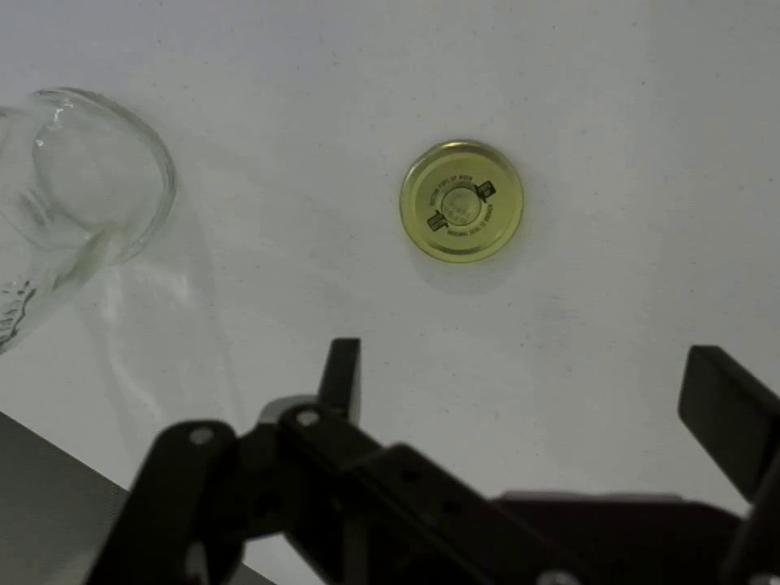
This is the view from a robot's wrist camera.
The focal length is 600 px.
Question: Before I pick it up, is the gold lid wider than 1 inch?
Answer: yes

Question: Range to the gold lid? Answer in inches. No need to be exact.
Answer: 12

